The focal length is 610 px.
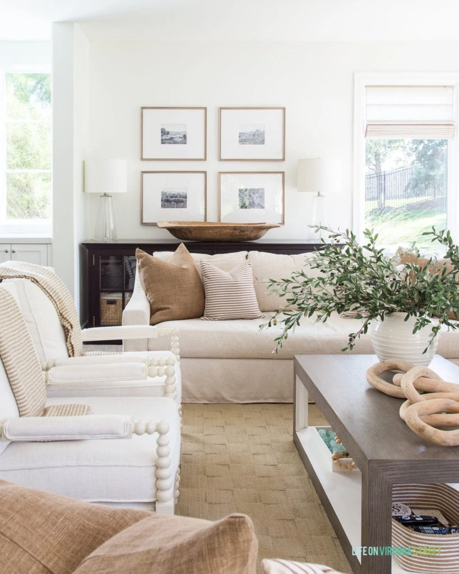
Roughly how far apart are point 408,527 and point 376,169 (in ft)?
14.9

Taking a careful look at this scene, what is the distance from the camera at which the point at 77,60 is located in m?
5.11

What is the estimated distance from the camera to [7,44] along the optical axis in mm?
5637

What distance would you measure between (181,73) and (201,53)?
253mm

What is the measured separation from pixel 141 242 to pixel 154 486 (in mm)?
3752

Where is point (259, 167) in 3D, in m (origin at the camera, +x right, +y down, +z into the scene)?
(0.28, -1.11, 5.65)

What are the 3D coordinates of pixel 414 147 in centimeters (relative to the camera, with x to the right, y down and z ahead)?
(175, -133, 577)

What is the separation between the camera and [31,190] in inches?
230

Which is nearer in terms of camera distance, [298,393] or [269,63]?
[298,393]

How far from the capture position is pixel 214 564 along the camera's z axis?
1.75 ft

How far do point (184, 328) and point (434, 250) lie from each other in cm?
330

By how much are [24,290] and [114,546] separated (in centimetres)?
179

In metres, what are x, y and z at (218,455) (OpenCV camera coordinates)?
(-0.05, 0.76, 2.74)

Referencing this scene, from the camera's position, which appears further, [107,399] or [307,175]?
[307,175]

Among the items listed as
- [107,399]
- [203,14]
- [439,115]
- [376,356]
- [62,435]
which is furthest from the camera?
[439,115]

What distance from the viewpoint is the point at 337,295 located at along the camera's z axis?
7.54ft

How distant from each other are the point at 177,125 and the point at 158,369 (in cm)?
376

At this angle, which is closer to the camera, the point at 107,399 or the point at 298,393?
the point at 107,399

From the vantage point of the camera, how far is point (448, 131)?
566 cm

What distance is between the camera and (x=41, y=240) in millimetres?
5305

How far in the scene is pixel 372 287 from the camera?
232 cm

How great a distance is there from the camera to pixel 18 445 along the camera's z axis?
174 cm

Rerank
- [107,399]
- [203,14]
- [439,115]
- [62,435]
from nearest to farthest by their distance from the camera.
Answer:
[62,435]
[107,399]
[203,14]
[439,115]
